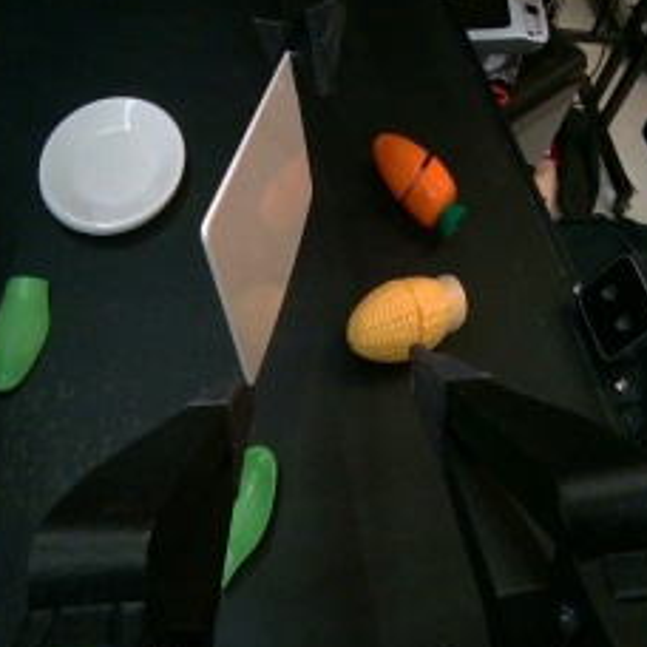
### Taking the white plate seen at (109, 166) as reference, does the toy corn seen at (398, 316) lie to the right or left of it in the picture?
right

### Down or up in the picture: which way must the toy corn go to end up at the white plate seen at (109, 166)?
up

### I need to know whether the white plate seen at (109, 166) is narrow enough for fingers that open to 20 centimeters. Is it?
Yes.

